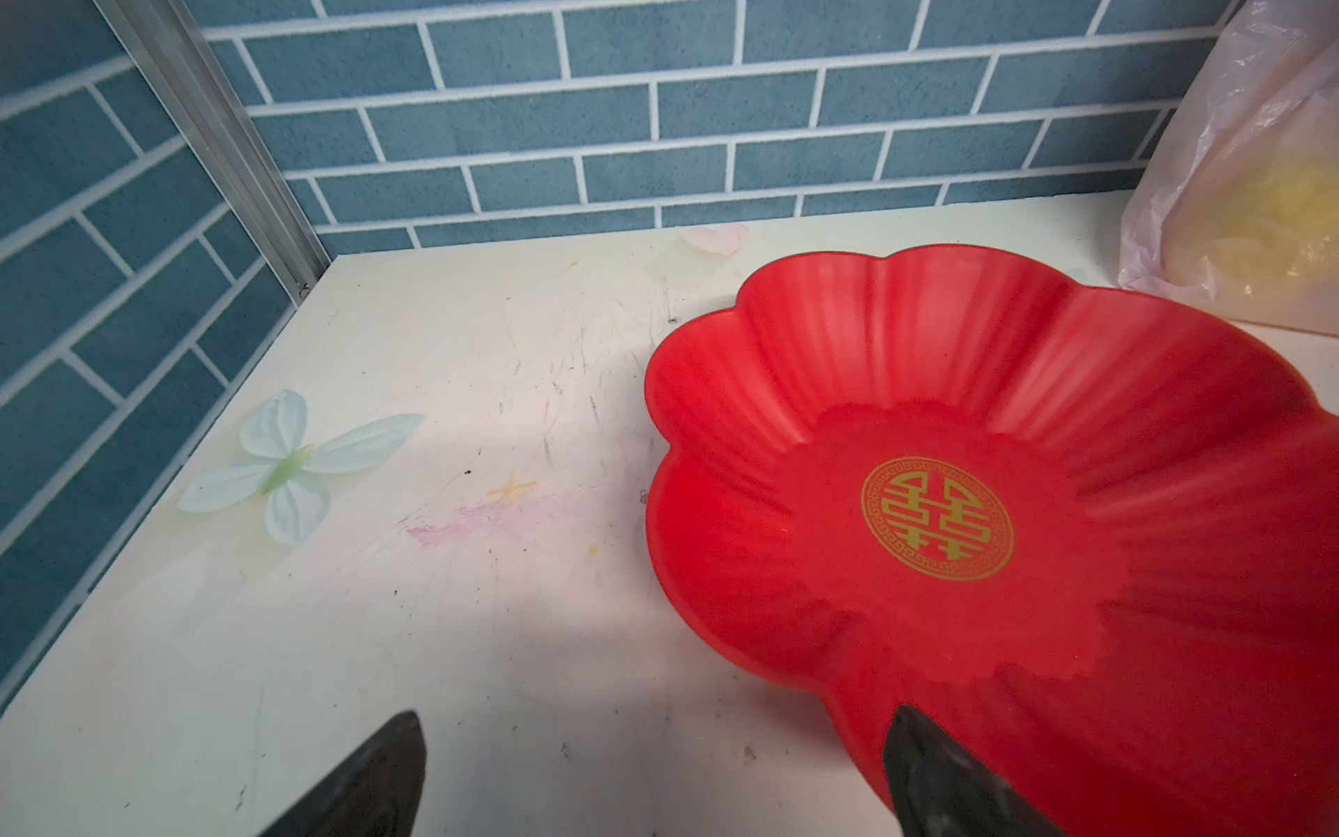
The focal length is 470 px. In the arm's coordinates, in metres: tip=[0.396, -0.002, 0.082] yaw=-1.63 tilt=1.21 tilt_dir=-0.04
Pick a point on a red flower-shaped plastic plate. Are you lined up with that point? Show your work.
Red flower-shaped plastic plate: at (992, 507)
Where the gripper would land, going straight down: (657, 800)
Offset right in the picture: about 0.150 m
Offset up in the picture: about 0.097 m
Picture right, in the arm's axes = (cos(yaw), sin(yaw)) = (cos(-1.63), sin(-1.63)) = (-0.059, -0.998)
Picture up, in the arm's axes = (-sin(yaw), cos(yaw)) = (0.998, -0.059)
Move = offset right * picture right + offset up * picture up = 0.150 * (-0.059, -0.998) + 0.097 * (0.998, -0.059) = (0.088, -0.155) m
Goal = tip + move = (0.396, -0.002) + (0.088, -0.155) = (0.484, -0.157) m
Length of the move = sqrt(0.088^2 + (-0.155)^2) = 0.178 m
Lined up (within 0.02 m)? 0.178 >= 0.02, so no
